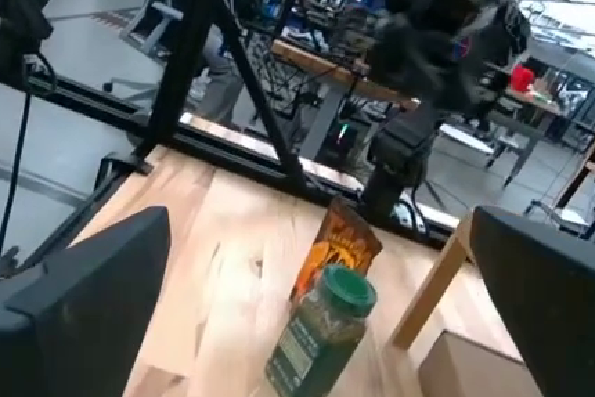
hand lateral shift for the cardboard box near x=467, y=372	Right by 15.2 cm.
lateral and vertical gripper move to the green-lidded jar near x=323, y=334	Right by 2.3 cm, down by 17.8 cm.
jaw tips to the cardboard box near x=467, y=372 forward along the gripper's axis	19.4 cm.
Fingers up or down in cam image for the cardboard box near x=467, y=372	Down.
